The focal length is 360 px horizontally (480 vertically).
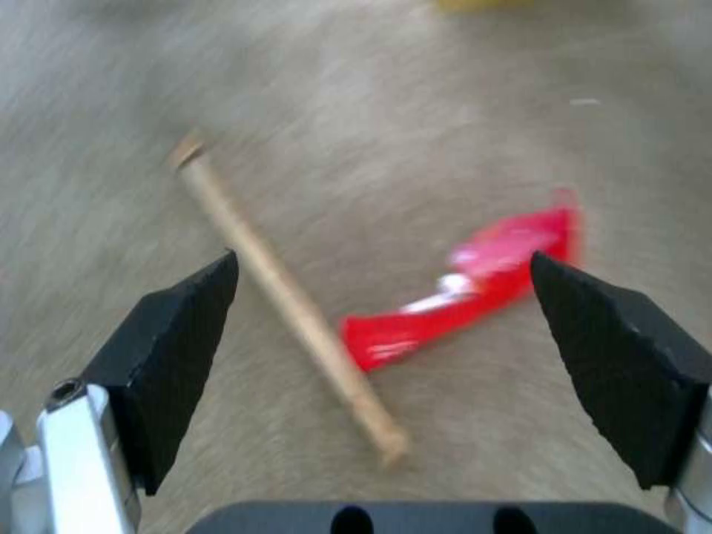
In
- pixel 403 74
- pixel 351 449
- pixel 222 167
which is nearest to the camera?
pixel 351 449

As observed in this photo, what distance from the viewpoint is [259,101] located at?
0.367 metres

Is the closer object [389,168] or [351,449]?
[351,449]

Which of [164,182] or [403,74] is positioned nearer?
[164,182]

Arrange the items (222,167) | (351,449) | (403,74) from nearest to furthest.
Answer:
(351,449) → (222,167) → (403,74)

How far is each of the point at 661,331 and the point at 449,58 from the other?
16.28 inches

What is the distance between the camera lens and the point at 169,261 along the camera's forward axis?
0.294 m

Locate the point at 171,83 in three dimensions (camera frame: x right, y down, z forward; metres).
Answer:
(-0.186, -0.138, 0.360)

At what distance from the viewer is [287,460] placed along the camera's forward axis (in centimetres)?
25.4

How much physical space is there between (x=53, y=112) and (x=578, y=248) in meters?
0.515

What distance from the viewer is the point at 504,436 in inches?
10.98

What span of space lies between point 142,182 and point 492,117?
14.40 inches

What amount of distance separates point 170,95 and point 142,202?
97mm

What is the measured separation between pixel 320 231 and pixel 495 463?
0.200 m

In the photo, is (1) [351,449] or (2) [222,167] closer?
(1) [351,449]

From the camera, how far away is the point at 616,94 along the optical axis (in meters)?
0.461

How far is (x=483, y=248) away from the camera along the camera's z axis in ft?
1.087

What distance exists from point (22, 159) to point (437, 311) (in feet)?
1.220

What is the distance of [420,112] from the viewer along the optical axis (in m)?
0.396

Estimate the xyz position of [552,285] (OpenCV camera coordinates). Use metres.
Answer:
(0.061, 0.004, 0.111)

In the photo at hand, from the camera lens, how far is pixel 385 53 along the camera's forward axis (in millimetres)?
424

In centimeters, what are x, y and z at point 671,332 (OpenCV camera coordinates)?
(7.2, 1.1, 8.0)

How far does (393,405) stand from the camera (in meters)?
0.276
